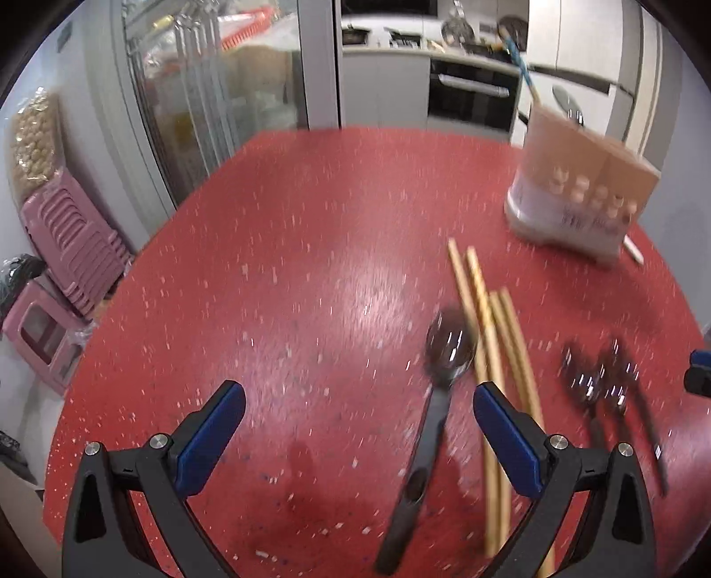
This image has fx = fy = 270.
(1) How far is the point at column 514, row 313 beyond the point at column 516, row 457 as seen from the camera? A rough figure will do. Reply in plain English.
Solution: Roughly 112 mm farther from the camera.
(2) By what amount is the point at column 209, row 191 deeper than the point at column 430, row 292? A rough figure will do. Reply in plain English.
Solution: Something like 129 mm.
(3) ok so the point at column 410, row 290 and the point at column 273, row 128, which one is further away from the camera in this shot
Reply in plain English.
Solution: The point at column 273, row 128 is more distant.
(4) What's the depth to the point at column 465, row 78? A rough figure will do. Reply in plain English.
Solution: Depth: 1188 mm.
